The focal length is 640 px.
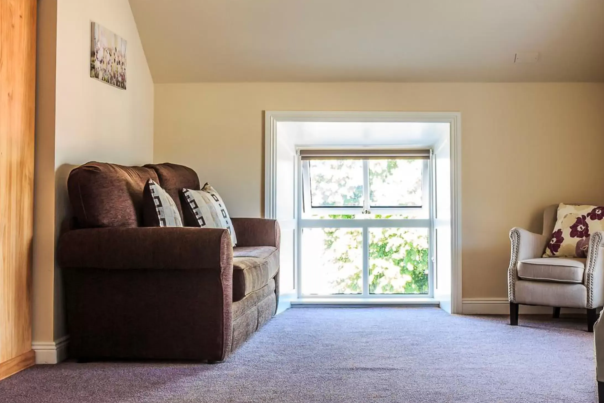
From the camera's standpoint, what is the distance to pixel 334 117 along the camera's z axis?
16.9 feet

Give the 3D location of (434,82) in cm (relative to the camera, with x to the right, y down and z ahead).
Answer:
(106, -95, 511)

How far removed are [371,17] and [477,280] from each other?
7.17 ft

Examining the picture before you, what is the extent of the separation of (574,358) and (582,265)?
1080mm

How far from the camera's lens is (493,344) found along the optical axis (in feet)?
12.5

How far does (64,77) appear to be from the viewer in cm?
350

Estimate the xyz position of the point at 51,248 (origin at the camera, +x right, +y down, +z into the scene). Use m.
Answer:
(-1.29, 0.25, 3.38)

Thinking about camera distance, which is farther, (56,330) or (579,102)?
(579,102)

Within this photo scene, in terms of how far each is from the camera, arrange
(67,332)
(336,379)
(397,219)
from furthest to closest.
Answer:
(397,219) > (67,332) > (336,379)

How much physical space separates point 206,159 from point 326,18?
1.46 metres

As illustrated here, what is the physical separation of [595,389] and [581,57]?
294 centimetres

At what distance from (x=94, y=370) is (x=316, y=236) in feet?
10.4

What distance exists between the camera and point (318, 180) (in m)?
6.18

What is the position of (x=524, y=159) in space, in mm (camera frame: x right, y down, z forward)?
(1767, -332, 5050)

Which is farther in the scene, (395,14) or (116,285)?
(395,14)

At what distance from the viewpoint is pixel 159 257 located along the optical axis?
3.24 metres

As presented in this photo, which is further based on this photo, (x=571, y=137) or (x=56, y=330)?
(x=571, y=137)

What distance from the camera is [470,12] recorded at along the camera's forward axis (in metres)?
4.53

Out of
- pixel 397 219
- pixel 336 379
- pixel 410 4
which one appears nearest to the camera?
pixel 336 379

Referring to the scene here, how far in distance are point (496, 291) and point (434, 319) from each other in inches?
25.4

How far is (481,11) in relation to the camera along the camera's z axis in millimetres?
4522

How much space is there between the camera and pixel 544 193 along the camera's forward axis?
16.5 ft

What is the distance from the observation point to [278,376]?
3.02m
